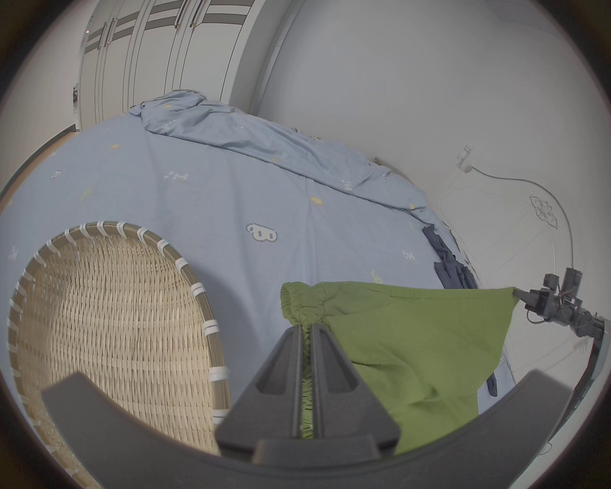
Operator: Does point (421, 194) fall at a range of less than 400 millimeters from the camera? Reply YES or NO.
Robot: NO
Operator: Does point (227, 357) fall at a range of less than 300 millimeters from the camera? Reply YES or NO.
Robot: YES
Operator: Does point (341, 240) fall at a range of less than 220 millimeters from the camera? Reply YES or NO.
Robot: NO
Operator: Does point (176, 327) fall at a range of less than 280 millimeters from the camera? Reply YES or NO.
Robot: YES
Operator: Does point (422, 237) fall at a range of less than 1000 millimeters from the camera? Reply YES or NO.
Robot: YES
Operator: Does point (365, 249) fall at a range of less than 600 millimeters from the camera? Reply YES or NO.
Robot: YES
